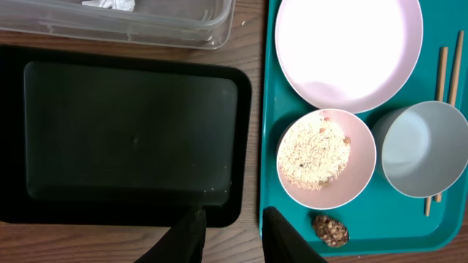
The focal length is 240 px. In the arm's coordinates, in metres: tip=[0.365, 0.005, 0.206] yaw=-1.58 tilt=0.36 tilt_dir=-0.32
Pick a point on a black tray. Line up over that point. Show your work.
Black tray: at (126, 127)
Where the gripper would land: (215, 139)
Offset right in the image ≈ -0.109 m
Offset up in the image ≈ 0.016 m
Image right, in the arm's axes = (cos(yaw), sin(yaw)) = (cos(-1.58), sin(-1.58)) = (-0.009, -1.000)
Image up, in the arm's axes = (-sin(yaw), cos(yaw)) = (1.000, -0.009)
Move = offset right × image right + offset up × image up = -0.109 × (-0.009, -1.000) + 0.016 × (1.000, -0.009) = (0.017, 0.109) m
Goal = tip + move = (0.365, 0.005) + (0.017, 0.109) = (0.382, 0.114) m
Distance to move = √(0.017² + 0.109²) = 0.110 m
Lined up before the move (within 0.02 m)? 0.110 ≥ 0.02, so no
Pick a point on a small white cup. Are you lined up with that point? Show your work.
Small white cup: at (420, 132)
Where the gripper would land: (215, 139)
Offset right in the image ≈ 0.283 m
Offset up in the image ≈ 0.009 m
Image right, in the arm's axes = (cos(yaw), sin(yaw)) = (cos(-1.58), sin(-1.58)) = (-0.009, -1.000)
Image up, in the arm's axes = (-sin(yaw), cos(yaw)) = (1.000, -0.009)
Move = offset right × image right + offset up × image up = 0.283 × (-0.009, -1.000) + 0.009 × (1.000, -0.009) = (0.006, -0.283) m
Goal = tip + move = (0.365, 0.005) + (0.006, -0.283) = (0.371, -0.278) m
Distance to move = √(0.006² + (-0.283)²) = 0.283 m
Lined up (within 0.02 m)? 0.283 ≥ 0.02, so no
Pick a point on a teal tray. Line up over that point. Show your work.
Teal tray: at (390, 227)
Where the gripper would land: (215, 139)
Offset right in the image ≈ 0.260 m
Offset up in the image ≈ -0.136 m
Image right, in the arm's axes = (cos(yaw), sin(yaw)) = (cos(-1.58), sin(-1.58)) = (-0.009, -1.000)
Image up, in the arm's axes = (-sin(yaw), cos(yaw)) = (1.000, -0.009)
Move = offset right × image right + offset up × image up = 0.260 × (-0.009, -1.000) + (-0.136) × (1.000, -0.009) = (-0.138, -0.259) m
Goal = tip + move = (0.365, 0.005) + (-0.138, -0.259) = (0.227, -0.254) m
Distance to move = √((-0.138)² + (-0.259)²) = 0.293 m
Lined up before the move (within 0.02 m)? 0.293 ≥ 0.02, so no
